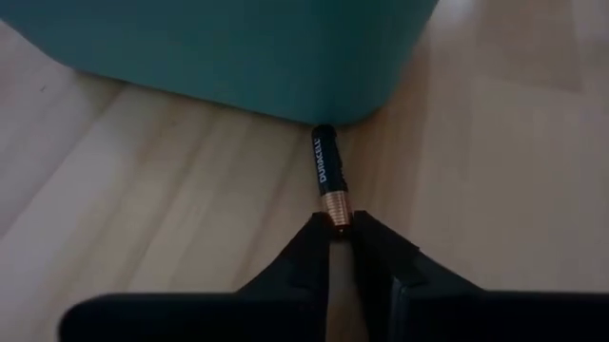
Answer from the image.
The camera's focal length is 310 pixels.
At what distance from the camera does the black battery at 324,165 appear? Depth: 110 mm.
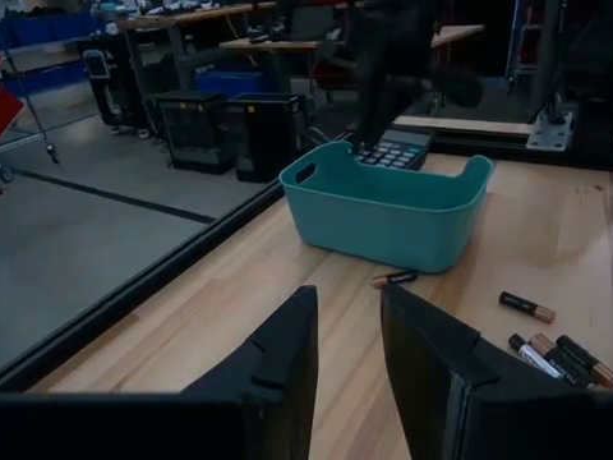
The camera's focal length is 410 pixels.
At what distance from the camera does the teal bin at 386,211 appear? Depth: 374 mm.
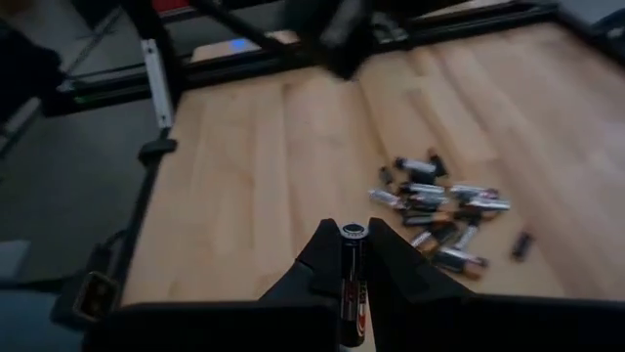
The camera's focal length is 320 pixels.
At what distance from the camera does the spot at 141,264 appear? Depth: 370 mm.
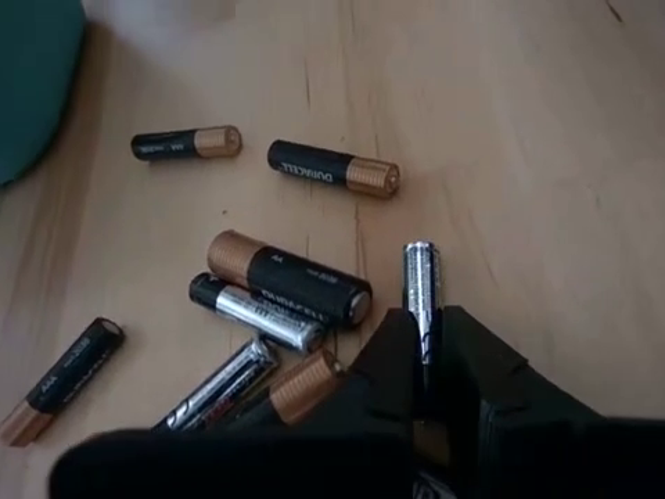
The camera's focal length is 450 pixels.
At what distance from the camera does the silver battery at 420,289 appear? Depth: 108 mm.
